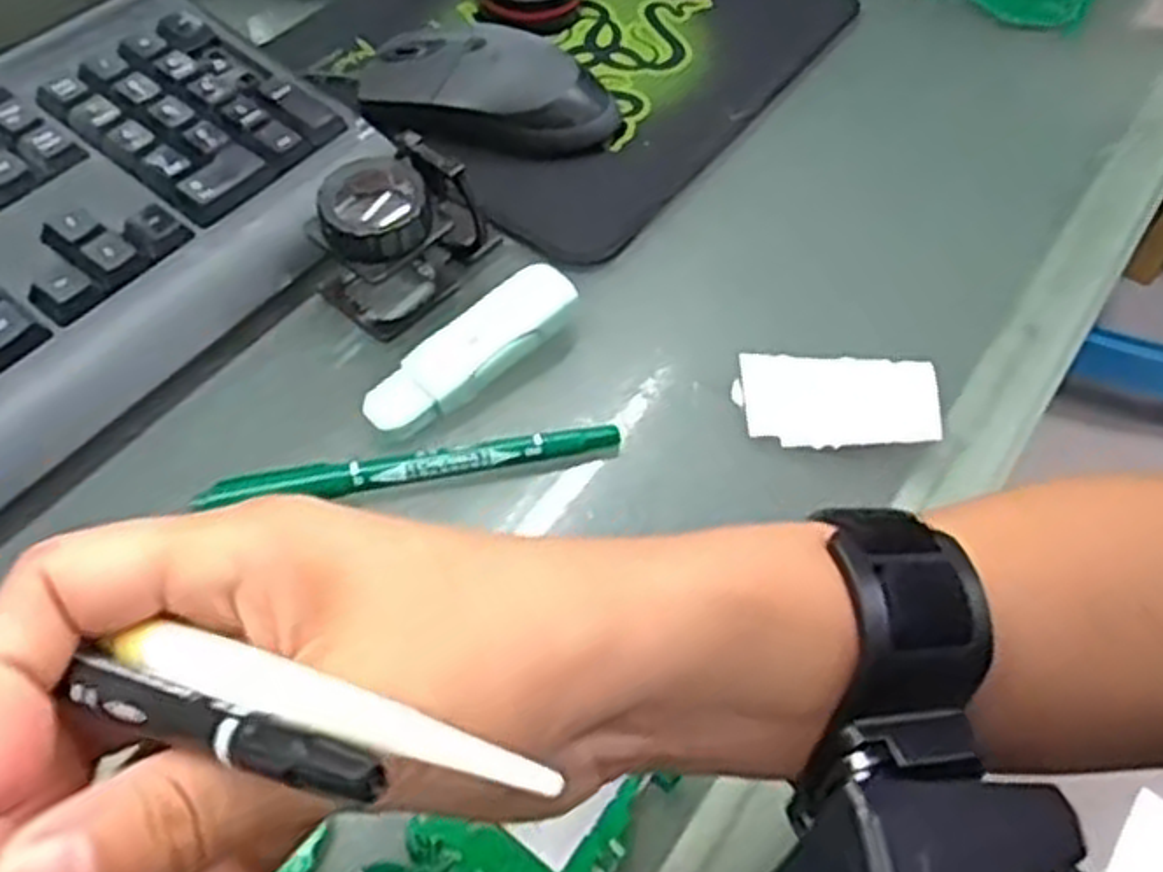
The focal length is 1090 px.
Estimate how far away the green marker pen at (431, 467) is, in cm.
37.0
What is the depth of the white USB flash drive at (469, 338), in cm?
39.8
